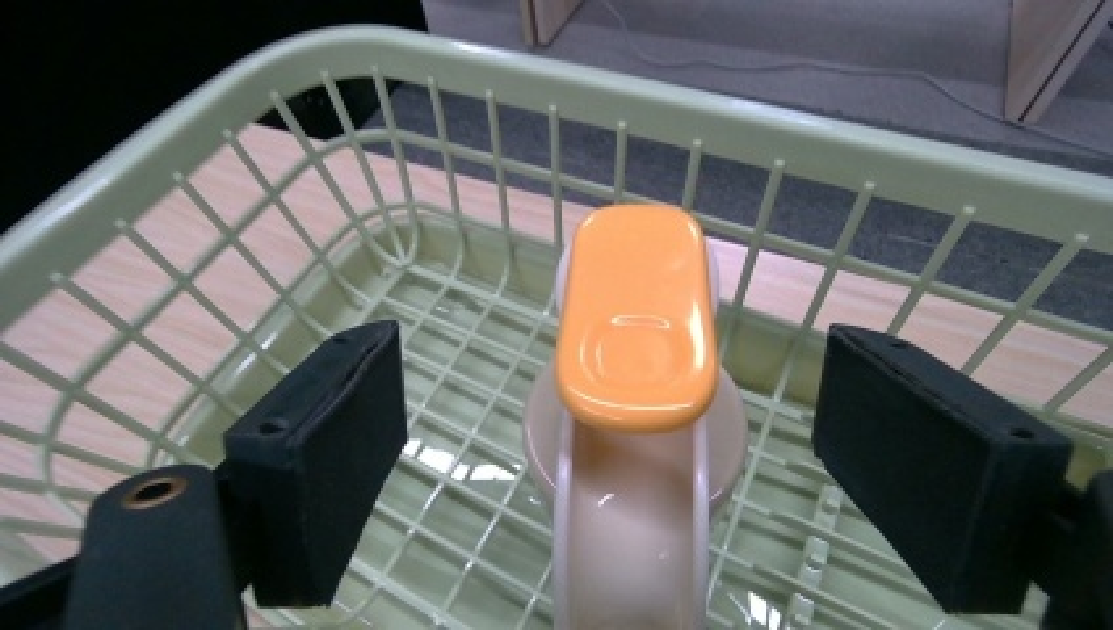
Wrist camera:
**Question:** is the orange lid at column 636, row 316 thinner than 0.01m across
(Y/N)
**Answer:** N

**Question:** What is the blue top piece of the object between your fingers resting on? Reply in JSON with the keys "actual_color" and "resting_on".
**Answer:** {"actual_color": "orange, not blue", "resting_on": "a pale pinkish plastic body"}

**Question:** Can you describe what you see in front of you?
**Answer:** A pale green plastic basket with slatted sides fills most of the view, and inside it is a pale pinkish plastic object with a glossy orange top. My two dark gripper fingers are open on either side of it. Beyond the basket there is a light wood-look surface, a dark grey area and some wooden panels with a thin cable.

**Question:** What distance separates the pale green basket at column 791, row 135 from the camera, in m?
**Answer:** 0.187m

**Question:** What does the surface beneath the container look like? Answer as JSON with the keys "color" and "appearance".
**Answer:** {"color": "light pinkish tan", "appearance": "wood grain"}

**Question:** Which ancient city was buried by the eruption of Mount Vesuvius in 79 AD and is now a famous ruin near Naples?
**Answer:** Pompeii

